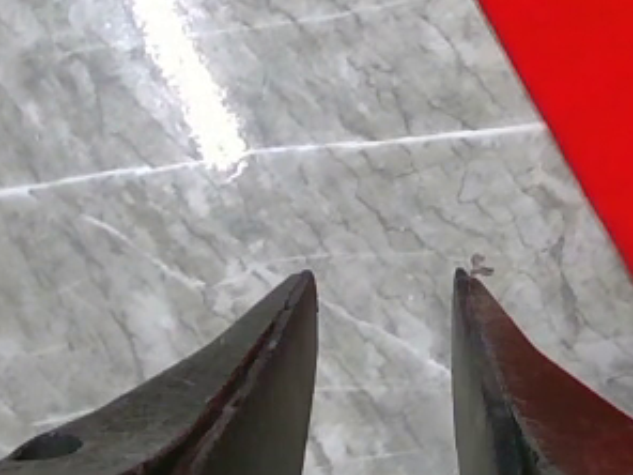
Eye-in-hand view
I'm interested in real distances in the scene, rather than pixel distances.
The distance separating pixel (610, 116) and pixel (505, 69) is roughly 34 millimeters.
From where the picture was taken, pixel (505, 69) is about 246 millimeters away.
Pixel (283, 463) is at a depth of 123 millimeters.
